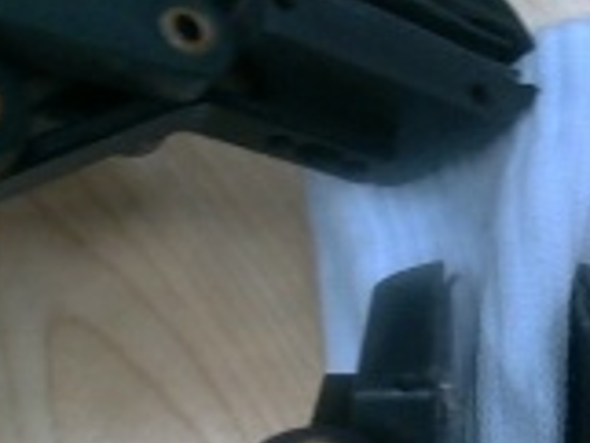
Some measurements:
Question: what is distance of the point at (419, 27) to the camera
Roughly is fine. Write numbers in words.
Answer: ten centimetres

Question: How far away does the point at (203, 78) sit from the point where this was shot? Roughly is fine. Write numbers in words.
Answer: eight centimetres

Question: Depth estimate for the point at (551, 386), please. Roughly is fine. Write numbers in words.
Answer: eight centimetres

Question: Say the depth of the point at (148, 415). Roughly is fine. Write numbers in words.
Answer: twelve centimetres

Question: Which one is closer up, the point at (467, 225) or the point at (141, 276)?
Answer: the point at (467, 225)

